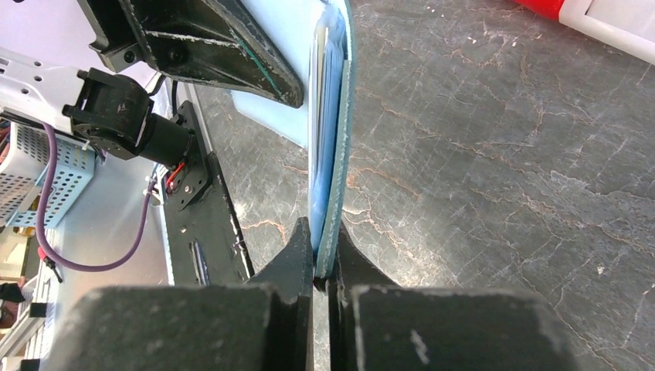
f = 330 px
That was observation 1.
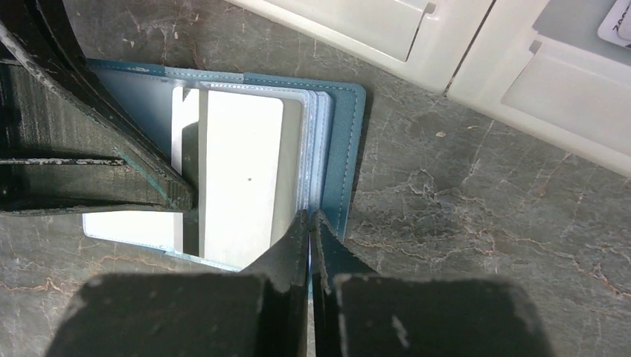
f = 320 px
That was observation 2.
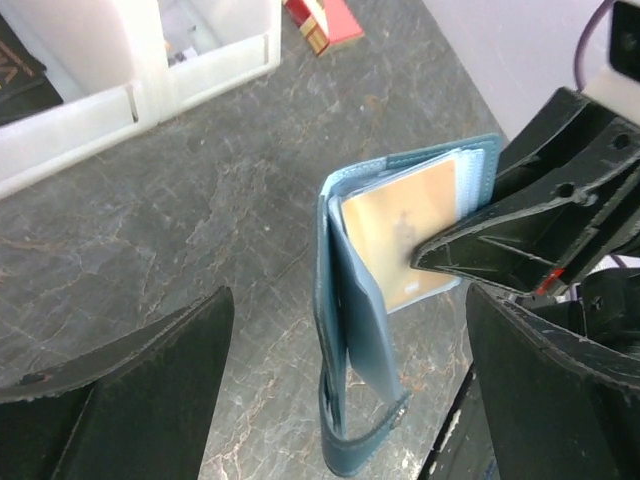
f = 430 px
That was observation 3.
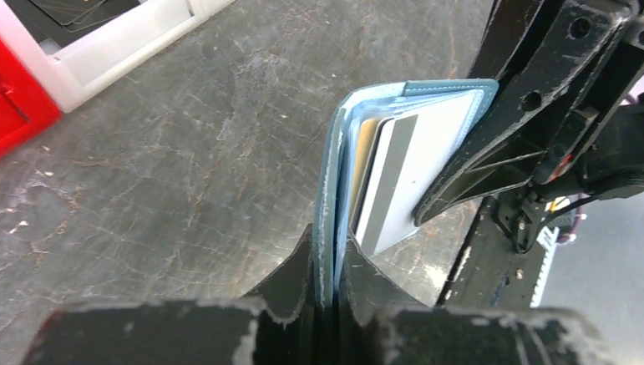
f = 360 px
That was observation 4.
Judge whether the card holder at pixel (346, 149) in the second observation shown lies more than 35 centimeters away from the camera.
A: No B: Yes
A: No
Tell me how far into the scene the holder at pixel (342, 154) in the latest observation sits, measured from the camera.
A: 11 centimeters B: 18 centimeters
A: 11 centimeters
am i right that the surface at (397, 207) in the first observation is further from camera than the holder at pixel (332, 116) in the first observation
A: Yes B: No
A: Yes
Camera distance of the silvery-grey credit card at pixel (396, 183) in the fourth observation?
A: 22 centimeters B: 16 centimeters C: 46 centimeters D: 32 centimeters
B: 16 centimeters
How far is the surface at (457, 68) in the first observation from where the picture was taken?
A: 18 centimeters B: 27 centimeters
B: 27 centimeters
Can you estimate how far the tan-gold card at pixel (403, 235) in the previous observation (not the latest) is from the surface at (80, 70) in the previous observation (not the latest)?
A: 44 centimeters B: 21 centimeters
B: 21 centimeters
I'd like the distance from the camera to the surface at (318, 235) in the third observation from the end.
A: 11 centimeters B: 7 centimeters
A: 11 centimeters
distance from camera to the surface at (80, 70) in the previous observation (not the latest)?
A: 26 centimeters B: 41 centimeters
A: 26 centimeters
